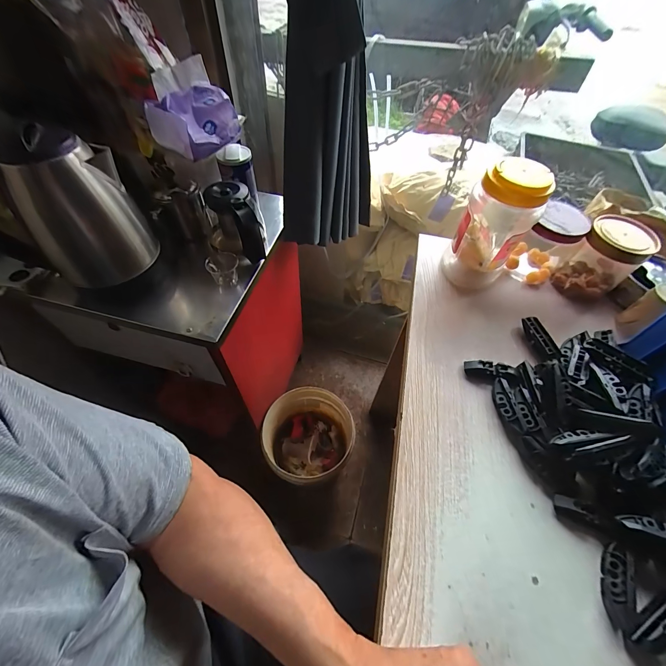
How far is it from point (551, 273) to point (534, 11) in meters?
1.179

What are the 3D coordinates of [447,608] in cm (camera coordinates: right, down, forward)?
(10.3, 24.8, 27.9)

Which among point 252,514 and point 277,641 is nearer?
point 277,641

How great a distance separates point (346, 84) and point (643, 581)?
0.724 metres

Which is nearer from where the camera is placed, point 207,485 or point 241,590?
point 241,590

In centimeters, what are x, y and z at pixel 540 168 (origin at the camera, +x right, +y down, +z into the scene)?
(27.1, -21.5, 40.3)

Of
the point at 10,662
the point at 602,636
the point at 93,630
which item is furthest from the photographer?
the point at 602,636

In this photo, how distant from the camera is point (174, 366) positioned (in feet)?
2.100

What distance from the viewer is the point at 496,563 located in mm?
299

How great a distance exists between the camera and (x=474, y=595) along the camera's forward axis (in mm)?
285

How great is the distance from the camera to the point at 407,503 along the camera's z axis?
325 millimetres

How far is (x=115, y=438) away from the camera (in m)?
0.253

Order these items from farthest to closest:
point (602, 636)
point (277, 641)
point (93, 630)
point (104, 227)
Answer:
1. point (104, 227)
2. point (602, 636)
3. point (277, 641)
4. point (93, 630)

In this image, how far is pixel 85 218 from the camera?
0.430 metres

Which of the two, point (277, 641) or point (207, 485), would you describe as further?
point (207, 485)

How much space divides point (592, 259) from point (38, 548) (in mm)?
737

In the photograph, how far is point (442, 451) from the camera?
0.356 meters

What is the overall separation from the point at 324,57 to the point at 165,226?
389 millimetres

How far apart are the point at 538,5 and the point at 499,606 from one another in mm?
1676

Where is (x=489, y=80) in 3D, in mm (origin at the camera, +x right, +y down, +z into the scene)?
(347, -559, 685)

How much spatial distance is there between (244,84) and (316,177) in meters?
0.271

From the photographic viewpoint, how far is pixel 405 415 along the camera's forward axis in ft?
1.247

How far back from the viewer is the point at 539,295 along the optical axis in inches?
20.32
